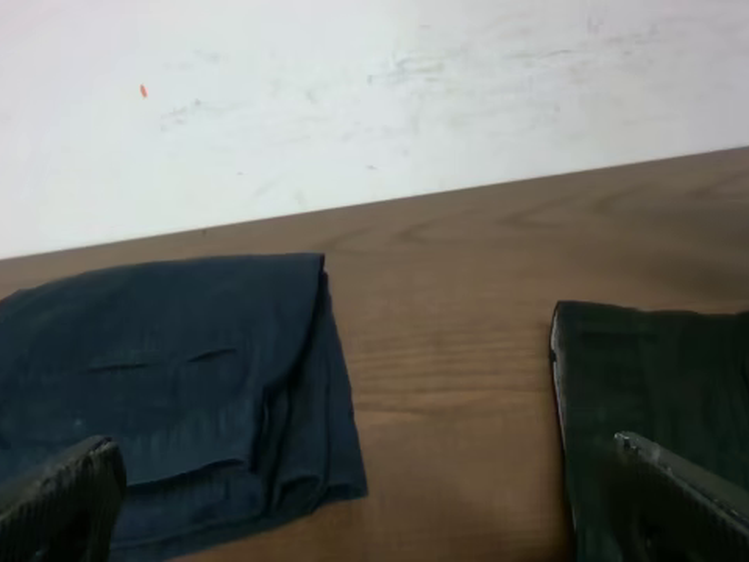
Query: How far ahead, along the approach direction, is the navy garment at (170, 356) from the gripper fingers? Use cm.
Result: About 19.4 cm
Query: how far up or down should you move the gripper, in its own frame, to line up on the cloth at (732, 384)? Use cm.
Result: Down by 10.7 cm
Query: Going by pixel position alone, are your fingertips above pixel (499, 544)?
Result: Yes
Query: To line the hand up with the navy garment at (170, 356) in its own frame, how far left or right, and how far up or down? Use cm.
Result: Left by 12.2 cm / down by 11.1 cm
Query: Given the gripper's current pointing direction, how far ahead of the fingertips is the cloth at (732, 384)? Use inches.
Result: About 6.3 in
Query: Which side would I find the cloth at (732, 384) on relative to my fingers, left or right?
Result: Right
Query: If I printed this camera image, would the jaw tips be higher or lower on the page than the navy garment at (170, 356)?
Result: Lower
